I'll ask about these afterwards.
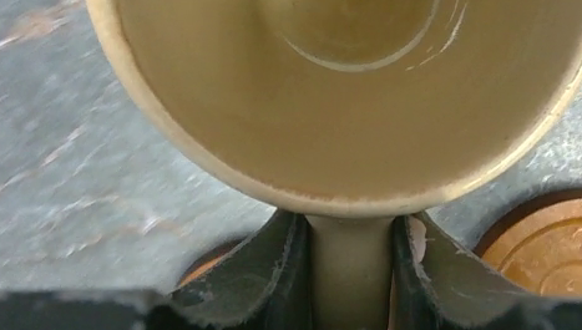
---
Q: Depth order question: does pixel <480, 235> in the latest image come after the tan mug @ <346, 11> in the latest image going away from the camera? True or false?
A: True.
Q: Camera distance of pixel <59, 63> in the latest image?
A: Somewhere near 246 mm.
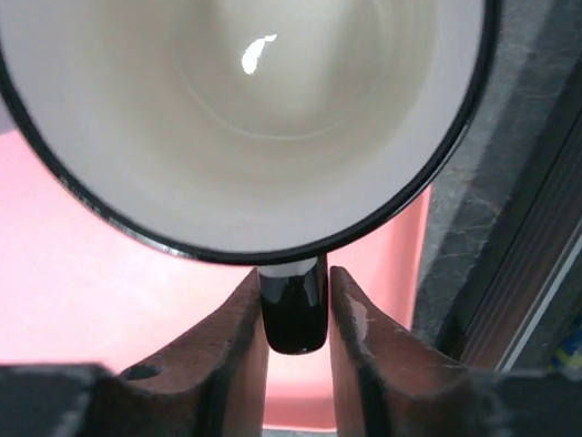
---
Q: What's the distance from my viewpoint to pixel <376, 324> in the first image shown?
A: That's 119 mm.
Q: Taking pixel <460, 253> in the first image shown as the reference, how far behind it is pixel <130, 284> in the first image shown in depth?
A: I'd say 193 mm.
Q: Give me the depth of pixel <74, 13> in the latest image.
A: Roughly 93 mm.
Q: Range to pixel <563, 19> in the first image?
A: Roughly 89 mm from the viewpoint.
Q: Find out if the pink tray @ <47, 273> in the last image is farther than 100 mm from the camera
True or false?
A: True.
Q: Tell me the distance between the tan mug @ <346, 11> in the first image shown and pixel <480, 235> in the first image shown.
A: It's about 162 mm.
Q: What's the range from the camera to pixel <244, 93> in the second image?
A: Approximately 154 mm.
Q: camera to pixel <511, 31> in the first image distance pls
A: 104 mm or so.
